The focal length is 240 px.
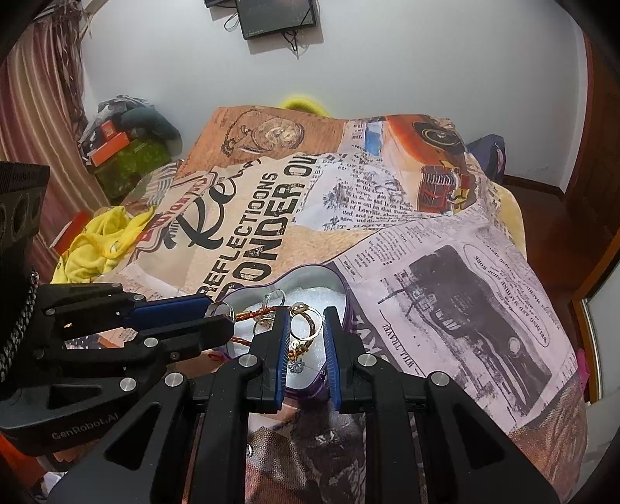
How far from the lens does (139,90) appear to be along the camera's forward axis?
1118 millimetres

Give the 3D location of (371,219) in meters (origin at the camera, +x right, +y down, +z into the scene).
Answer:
(0.082, -0.044, 0.273)

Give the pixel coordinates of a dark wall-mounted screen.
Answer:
[275, 17]

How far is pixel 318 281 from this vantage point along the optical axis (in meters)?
0.182

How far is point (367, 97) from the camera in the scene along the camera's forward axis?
107.5 centimetres

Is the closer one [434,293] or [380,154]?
[434,293]

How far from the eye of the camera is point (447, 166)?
429mm

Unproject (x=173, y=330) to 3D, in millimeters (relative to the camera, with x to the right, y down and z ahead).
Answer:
(-62, 36, 101)

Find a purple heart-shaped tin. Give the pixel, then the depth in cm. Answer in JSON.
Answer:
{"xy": [310, 275], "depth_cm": 18.4}

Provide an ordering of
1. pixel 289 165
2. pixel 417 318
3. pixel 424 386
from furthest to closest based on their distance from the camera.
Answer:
pixel 289 165, pixel 417 318, pixel 424 386

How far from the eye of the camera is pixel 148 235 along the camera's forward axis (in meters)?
0.278

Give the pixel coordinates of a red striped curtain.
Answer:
(30, 116)

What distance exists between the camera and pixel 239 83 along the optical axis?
43.83 inches

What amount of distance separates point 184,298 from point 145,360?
0.192ft

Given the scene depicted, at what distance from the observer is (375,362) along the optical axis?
0.077 metres

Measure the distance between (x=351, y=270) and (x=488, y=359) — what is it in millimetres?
142

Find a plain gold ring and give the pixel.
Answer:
(300, 330)

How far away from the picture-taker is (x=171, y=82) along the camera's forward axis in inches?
43.21

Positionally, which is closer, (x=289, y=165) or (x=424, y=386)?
(x=424, y=386)

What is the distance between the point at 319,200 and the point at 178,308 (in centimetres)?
21.2

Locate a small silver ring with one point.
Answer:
[218, 309]

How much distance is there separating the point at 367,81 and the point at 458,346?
135.1cm

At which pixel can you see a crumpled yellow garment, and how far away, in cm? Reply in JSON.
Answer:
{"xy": [97, 240], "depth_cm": 45.5}
